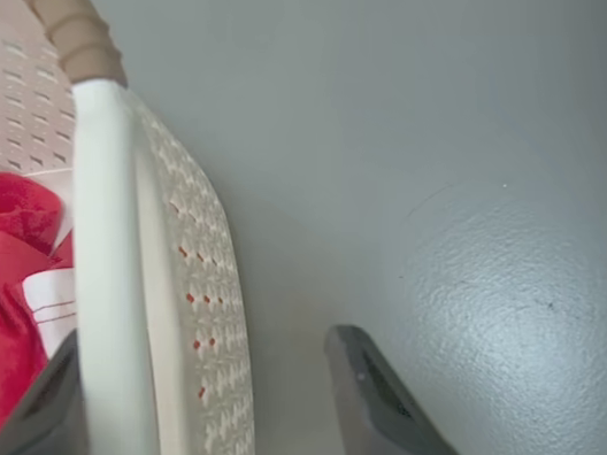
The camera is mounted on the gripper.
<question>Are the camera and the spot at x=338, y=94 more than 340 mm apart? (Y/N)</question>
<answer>N.</answer>
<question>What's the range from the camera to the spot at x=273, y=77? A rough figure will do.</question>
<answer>~232 mm.</answer>
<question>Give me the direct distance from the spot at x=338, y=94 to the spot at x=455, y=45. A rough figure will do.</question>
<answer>~43 mm.</answer>
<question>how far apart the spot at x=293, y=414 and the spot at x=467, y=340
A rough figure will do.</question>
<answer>~67 mm.</answer>
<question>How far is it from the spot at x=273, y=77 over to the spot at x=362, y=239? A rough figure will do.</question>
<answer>~74 mm.</answer>
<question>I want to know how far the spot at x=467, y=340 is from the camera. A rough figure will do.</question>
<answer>~206 mm.</answer>
